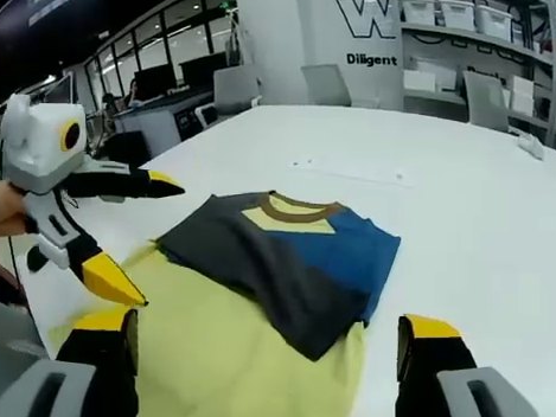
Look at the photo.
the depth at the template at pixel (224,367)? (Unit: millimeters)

Approximately 204 millimeters.

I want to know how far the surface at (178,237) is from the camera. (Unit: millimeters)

Around 362 millimeters.

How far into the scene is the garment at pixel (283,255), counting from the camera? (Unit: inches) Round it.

Close to 13 inches.

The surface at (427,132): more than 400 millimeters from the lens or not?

yes

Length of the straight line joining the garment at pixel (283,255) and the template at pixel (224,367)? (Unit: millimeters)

About 161 millimeters, straight-line.

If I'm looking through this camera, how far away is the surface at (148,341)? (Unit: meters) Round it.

It's about 0.23 meters away.

